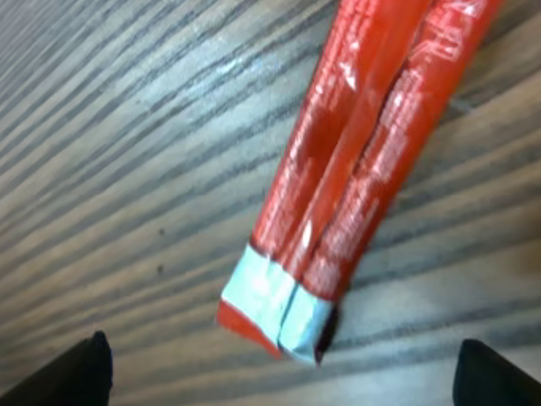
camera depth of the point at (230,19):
125 mm
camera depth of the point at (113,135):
158 mm
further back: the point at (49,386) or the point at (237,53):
The point at (237,53)
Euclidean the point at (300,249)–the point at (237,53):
51 mm
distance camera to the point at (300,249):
120 mm
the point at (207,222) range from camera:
149 mm
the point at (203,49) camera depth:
131 mm
